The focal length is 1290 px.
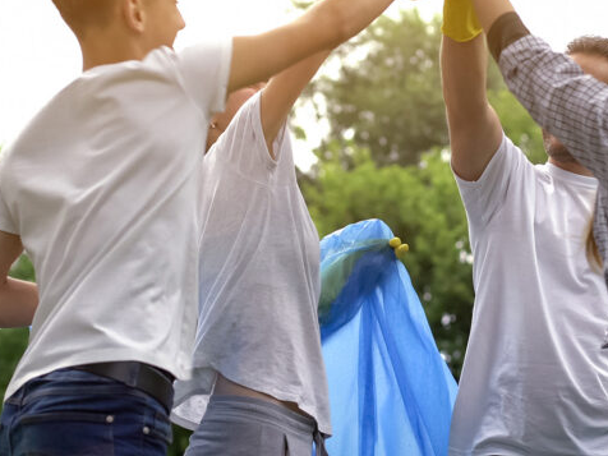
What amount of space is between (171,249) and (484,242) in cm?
113

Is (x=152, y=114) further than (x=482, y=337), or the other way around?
(x=482, y=337)

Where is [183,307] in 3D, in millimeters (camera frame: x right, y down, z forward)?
(-229, 151, 2496)

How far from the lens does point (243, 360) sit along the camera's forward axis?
2935 mm

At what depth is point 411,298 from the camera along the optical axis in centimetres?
431

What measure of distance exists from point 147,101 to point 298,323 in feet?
2.50

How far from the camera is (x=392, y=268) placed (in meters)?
4.29

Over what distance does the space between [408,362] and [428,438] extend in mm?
282

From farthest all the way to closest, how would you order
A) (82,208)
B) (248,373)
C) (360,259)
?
(360,259) > (248,373) > (82,208)

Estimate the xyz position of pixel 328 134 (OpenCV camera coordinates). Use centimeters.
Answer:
(62, -231, 3196)

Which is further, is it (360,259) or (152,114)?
(360,259)

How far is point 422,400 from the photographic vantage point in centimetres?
408

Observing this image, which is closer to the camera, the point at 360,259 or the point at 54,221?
the point at 54,221

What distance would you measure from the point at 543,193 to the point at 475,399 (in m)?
0.59

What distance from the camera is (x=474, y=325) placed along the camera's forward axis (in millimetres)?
3295

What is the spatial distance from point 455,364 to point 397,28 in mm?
12505

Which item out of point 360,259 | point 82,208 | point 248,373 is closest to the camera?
point 82,208

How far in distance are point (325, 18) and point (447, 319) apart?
1906 cm

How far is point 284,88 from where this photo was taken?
303cm

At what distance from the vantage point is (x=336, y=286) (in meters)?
4.19

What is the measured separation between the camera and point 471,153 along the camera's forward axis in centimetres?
327

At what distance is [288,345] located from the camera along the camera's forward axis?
297 centimetres

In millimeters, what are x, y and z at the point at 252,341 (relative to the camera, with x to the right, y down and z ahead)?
(-116, 257, 2950)
